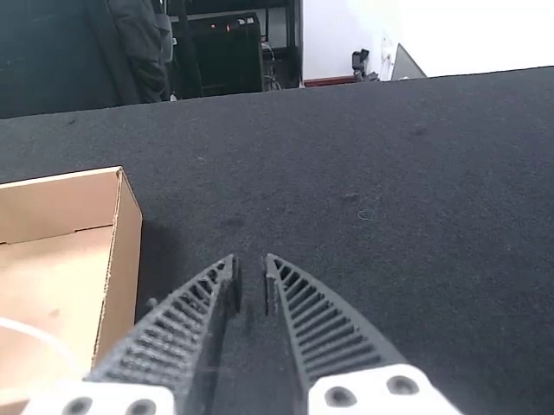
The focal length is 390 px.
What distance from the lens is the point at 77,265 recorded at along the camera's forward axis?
10.44 inches

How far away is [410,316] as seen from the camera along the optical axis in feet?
0.732

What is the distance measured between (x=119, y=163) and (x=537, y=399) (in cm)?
32.8

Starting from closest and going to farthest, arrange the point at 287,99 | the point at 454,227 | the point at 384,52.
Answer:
the point at 454,227
the point at 287,99
the point at 384,52

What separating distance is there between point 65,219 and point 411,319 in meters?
0.238

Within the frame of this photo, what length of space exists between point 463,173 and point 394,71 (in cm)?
82.1

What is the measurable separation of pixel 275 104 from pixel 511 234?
0.769ft

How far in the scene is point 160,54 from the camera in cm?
70.1

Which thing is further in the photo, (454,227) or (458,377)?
(454,227)

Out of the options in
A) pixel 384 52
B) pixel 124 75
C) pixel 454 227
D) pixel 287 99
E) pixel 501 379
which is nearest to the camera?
pixel 501 379

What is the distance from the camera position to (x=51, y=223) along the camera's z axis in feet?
0.915

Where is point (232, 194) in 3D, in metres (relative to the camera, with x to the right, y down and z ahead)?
(-0.030, -0.007, 0.303)

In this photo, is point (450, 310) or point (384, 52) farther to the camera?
point (384, 52)

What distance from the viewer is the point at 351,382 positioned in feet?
0.258

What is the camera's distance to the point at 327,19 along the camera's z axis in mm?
1308

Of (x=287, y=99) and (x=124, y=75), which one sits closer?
(x=287, y=99)

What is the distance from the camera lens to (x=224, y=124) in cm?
36.9

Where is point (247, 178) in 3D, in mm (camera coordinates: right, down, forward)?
(-20, -20, 314)

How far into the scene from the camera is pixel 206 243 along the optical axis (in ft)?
0.889

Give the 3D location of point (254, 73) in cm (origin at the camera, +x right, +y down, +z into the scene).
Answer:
(-6.0, -46.6, 139.8)

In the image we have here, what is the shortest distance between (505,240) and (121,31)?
61.8cm

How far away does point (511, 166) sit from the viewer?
30.4cm

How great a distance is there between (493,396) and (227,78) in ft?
4.403
